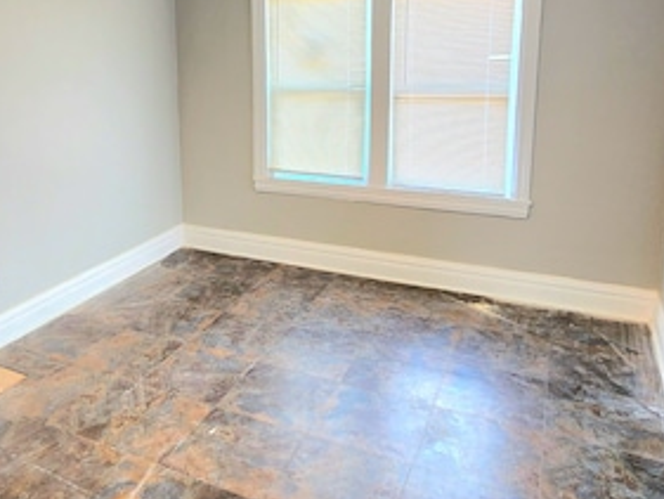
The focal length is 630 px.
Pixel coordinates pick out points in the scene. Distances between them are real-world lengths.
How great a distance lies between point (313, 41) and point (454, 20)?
3.04 ft

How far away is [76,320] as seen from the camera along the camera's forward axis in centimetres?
359

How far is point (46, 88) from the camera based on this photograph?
3264 mm

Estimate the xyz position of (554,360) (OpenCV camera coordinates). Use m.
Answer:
(1.05, 0.52, 3.50)

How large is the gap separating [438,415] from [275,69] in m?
2.52

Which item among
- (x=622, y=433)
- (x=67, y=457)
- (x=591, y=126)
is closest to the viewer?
(x=67, y=457)

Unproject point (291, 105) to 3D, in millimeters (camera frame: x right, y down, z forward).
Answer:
(-310, -1041, 4370)

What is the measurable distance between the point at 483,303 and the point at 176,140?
2.44 metres

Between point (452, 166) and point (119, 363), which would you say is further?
point (452, 166)

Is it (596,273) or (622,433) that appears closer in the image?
(622,433)

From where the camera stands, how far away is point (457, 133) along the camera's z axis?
4063 mm

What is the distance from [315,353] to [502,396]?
0.89 meters

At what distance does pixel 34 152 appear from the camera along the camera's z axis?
327cm

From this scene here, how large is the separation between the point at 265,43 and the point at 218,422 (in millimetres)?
2604

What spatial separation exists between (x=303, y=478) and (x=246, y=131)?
2.67 metres

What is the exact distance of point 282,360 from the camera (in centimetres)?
332

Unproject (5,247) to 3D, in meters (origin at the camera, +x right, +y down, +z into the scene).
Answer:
(-1.79, -0.01, 3.18)

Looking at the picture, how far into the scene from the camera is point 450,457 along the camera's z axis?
2.72 m

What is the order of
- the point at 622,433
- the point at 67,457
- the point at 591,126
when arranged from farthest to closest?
the point at 591,126 > the point at 622,433 > the point at 67,457

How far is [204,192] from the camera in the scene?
4.77 meters

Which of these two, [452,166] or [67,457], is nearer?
[67,457]

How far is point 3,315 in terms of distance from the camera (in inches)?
127

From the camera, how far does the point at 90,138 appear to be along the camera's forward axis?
3696 mm
